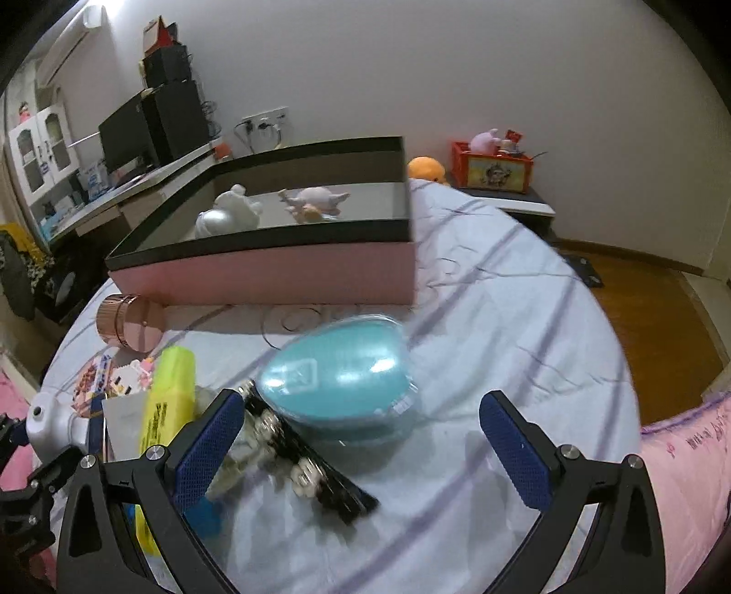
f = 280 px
Query: Find the difference in distance from the camera, pixel <144, 175> versus pixel <320, 386>.
Result: Approximately 75.9 cm
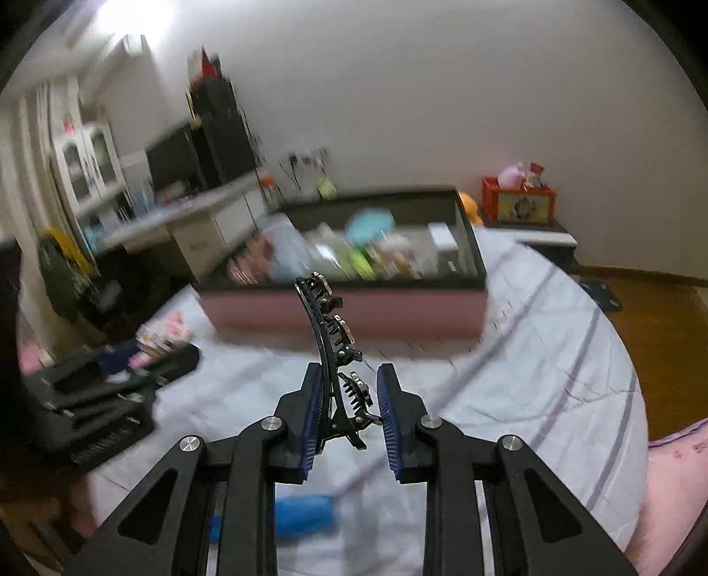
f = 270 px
Query: Find the difference in distance from the camera, pixel <328, 122> versus pixel <502, 445>.
Result: Approximately 103.5 cm
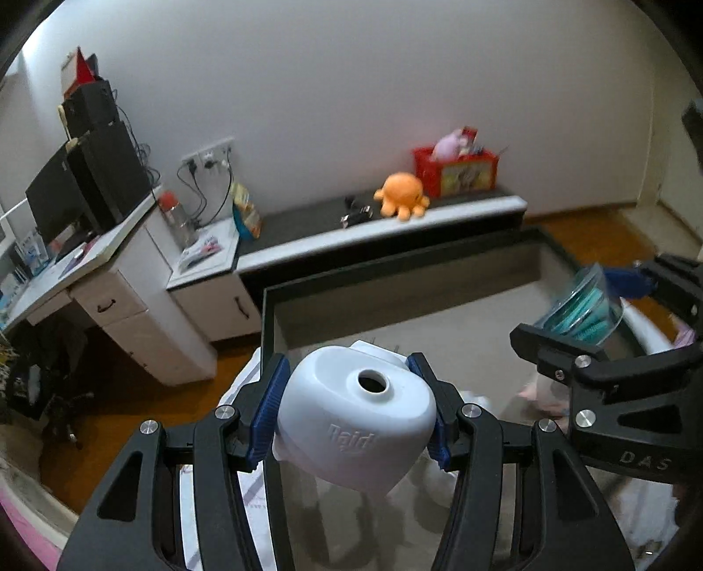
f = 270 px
Query: Find the difference in distance from the camera, pixel <471, 244> versus pixel <269, 415>.
Result: Approximately 13.6 cm
